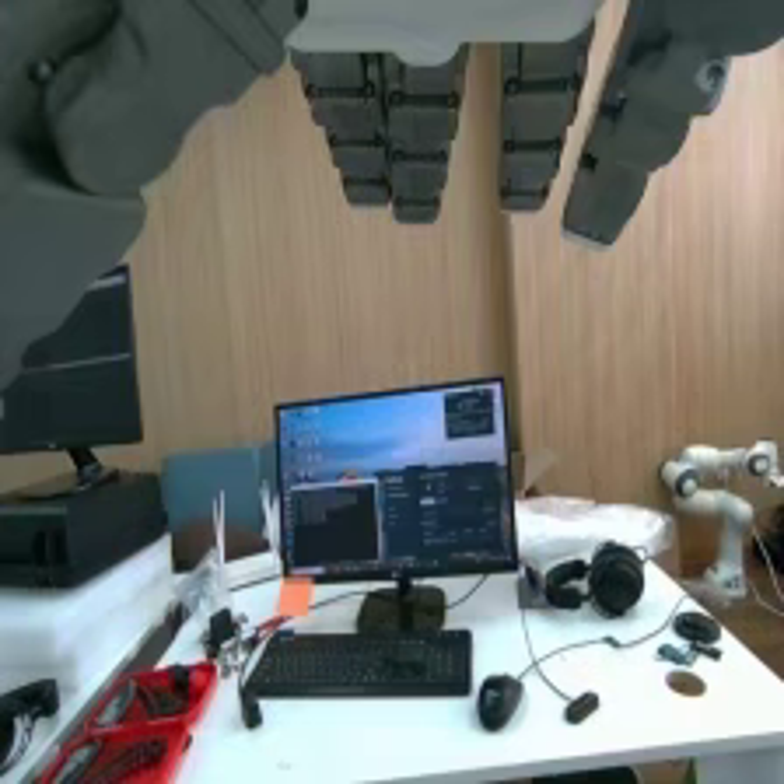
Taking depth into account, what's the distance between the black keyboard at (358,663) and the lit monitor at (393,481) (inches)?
They're about 12 inches apart.
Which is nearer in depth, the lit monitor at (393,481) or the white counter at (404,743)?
the white counter
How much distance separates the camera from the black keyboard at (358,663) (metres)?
I'd estimate 0.94 metres.
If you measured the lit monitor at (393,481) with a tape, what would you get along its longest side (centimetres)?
Around 53 centimetres long.
